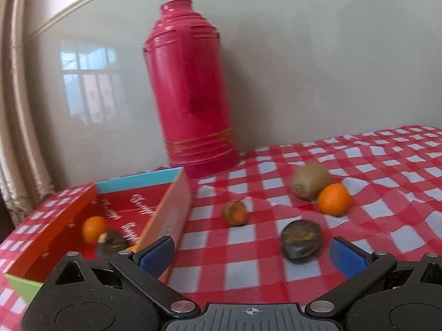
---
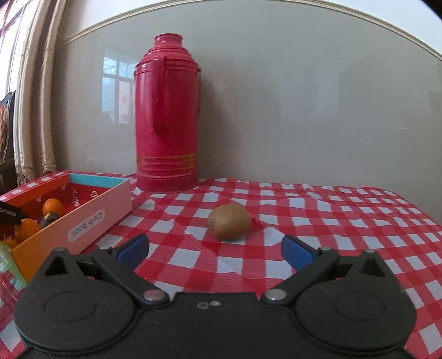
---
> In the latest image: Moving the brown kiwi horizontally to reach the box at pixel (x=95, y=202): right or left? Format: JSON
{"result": "left"}
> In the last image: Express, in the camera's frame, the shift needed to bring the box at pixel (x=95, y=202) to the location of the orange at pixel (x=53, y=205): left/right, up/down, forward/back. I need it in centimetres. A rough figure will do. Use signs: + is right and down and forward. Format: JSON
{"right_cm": -11, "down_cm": 1, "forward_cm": 2}
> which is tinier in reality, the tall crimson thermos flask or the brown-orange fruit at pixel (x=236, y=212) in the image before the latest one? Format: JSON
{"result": "brown-orange fruit"}
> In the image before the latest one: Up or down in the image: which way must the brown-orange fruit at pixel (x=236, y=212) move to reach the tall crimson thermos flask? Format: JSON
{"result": "up"}
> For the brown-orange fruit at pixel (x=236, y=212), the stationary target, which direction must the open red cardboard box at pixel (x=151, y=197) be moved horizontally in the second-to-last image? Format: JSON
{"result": "right"}
